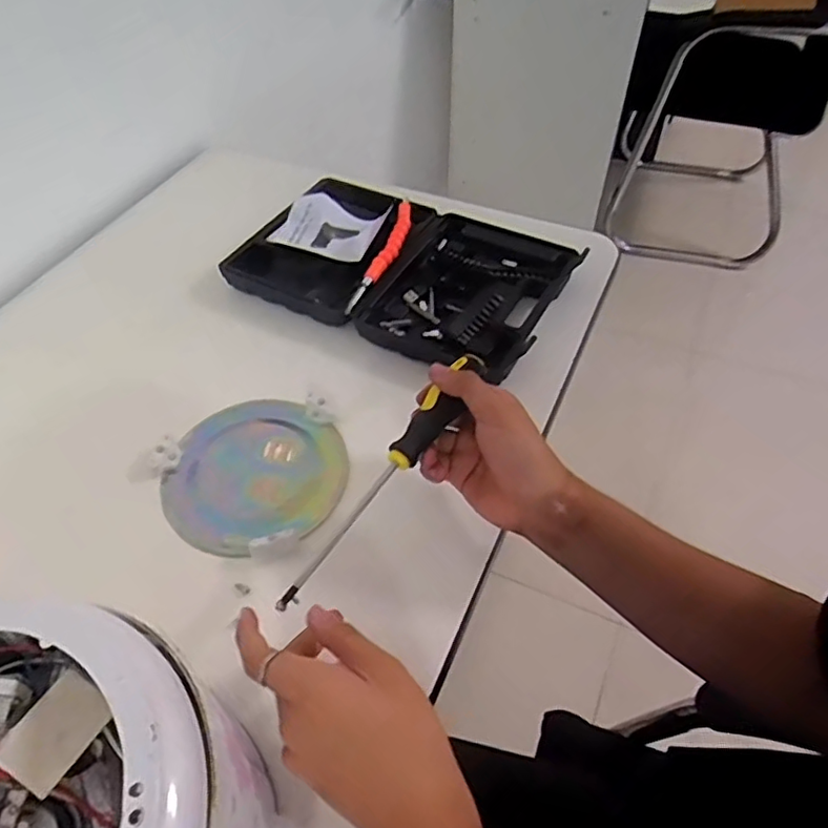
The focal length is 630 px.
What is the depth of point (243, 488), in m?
0.549
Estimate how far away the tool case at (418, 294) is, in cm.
67.7
